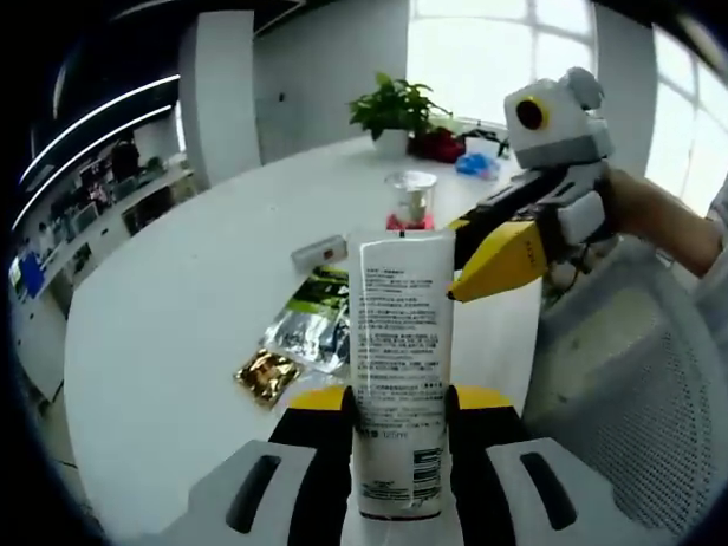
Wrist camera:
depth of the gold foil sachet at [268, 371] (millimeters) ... 238
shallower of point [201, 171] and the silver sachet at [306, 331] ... silver sachet at [306, 331]
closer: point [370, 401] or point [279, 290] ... point [370, 401]
